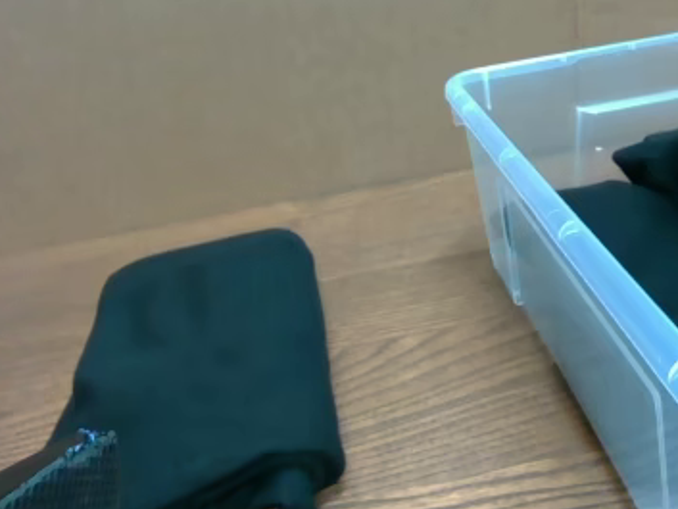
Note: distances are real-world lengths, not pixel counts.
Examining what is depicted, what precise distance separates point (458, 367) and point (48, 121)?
431 millimetres

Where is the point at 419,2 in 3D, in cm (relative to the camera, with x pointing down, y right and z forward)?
(-22.1, 7.2, 53.9)

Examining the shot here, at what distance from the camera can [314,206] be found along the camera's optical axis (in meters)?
0.60

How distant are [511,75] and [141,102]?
1.106 feet

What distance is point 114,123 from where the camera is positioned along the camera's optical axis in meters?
0.58

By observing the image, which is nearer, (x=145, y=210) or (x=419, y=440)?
(x=419, y=440)

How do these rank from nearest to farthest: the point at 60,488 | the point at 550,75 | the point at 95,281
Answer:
the point at 60,488 < the point at 550,75 < the point at 95,281

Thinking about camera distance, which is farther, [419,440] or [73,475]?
[419,440]

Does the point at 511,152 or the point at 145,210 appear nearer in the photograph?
the point at 511,152

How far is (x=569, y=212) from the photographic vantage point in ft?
0.77

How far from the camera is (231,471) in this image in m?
0.28

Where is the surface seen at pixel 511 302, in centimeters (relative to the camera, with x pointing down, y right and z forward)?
(3.2, 11.6, 40.6)

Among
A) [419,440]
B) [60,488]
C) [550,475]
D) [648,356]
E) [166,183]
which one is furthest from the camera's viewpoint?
[166,183]

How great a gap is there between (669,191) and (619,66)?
11.0 cm

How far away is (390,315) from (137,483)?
19.2cm

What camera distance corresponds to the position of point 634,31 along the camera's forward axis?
0.56m

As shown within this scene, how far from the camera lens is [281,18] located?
1.780 ft

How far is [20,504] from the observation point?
0.259 ft

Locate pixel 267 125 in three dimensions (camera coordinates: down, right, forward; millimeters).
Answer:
(-119, -64, 590)

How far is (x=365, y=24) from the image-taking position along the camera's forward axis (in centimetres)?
54.7

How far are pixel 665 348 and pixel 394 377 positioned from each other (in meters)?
0.22

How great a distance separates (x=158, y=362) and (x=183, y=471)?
80mm

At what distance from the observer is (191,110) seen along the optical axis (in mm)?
580
